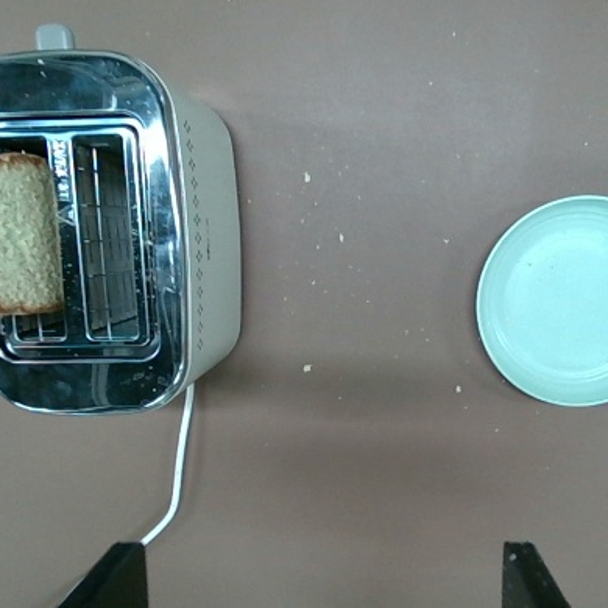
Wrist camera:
Say whether I should move up or down, in my camera's view, to point at the bread slice at pixel (2, 222). Return JSON. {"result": "up"}
How far do I need to slide sideways to line up with the bread slice at pixel (2, 222)? Use inches. Return JSON. Positive means right. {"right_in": -8.7}
Distance from the jaw tips to the bread slice at pixel (2, 222) along the approach axis? Use inches. Return JSON. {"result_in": 8.9}
